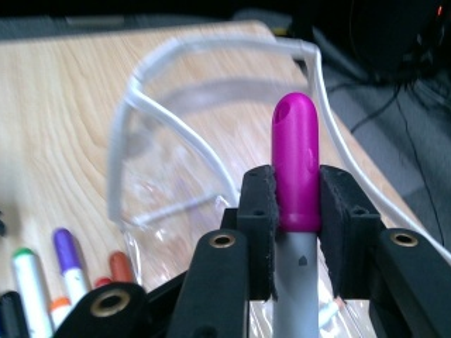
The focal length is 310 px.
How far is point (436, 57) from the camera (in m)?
1.752
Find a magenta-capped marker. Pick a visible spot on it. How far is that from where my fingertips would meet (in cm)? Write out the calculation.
Where the fingertips would meet: pixel (294, 187), depth ≈ 11.2 cm
Magenta-capped marker: pixel (293, 151), depth ≈ 10.6 cm
Forward = object depth - fingertip depth = 10.6 - 11.2 = -0.6 cm
Right of the fingertips ≈ -0.1 cm
Down from the fingertips ≈ -1.3 cm
Total distance = sqrt(forward^2 + right^2 + down^2) = sqrt((-0.6)^2 + (-0.1)^2 + (-1.3)^2) = 1.4 cm
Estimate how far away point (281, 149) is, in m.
0.109
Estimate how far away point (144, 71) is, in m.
0.186
